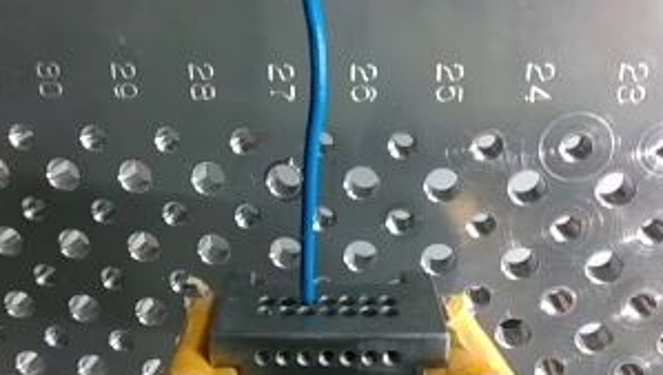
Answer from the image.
The distance from the camera to pixel column 245, row 200 is 173 millimetres.
The camera sees pixel column 105, row 98 at a depth of 170 millimetres.
Relative to the camera, pixel column 65, row 65 sits at a depth of 169 millimetres.
Pixel column 477, row 305 is at a depth of 175 millimetres.
Judging by eye, pixel column 566, row 47 is 153 millimetres from the camera.
Pixel column 127, row 125 lies at roughly 171 millimetres from the camera.
